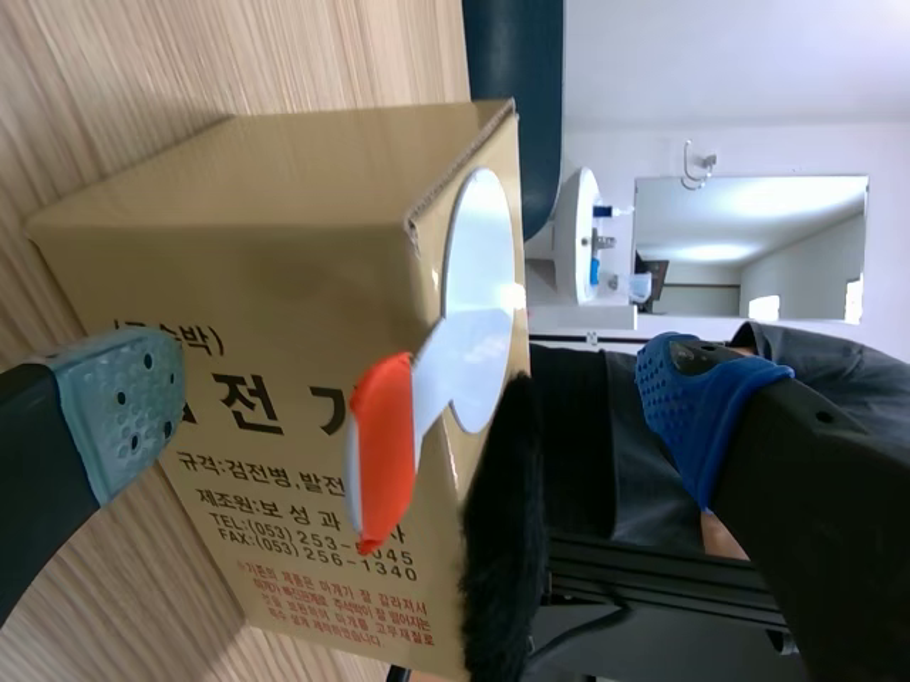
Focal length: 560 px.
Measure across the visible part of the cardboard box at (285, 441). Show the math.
Physical size ≈ 19.3 cm
Edges: (269, 117), (296, 636)
Apparent size = √((296 - 269)² + (636 - 117)²) = 520 px
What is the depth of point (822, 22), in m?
1.665
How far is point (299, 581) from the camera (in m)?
0.190
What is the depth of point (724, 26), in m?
1.720
